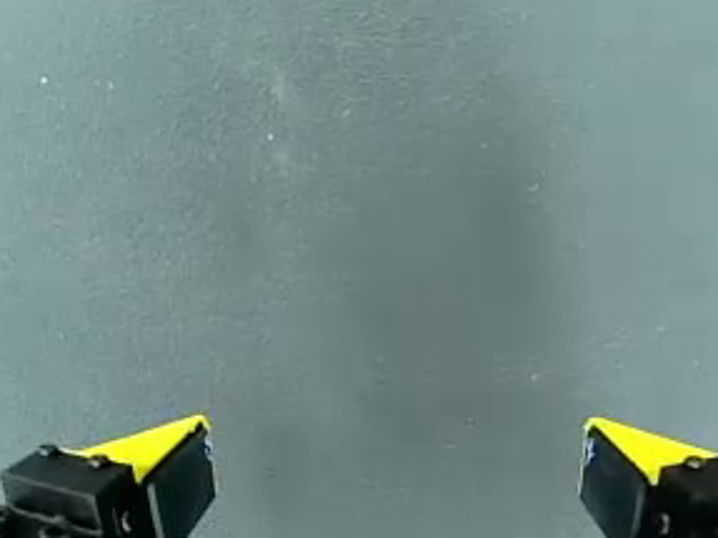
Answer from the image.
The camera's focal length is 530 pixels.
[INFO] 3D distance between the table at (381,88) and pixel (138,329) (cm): 14
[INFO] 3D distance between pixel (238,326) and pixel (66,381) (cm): 8
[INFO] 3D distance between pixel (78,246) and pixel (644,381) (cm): 24
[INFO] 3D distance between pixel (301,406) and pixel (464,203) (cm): 10
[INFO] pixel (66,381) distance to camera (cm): 20
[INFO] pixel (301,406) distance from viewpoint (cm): 19
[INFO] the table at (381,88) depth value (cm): 20
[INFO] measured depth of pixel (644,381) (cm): 19
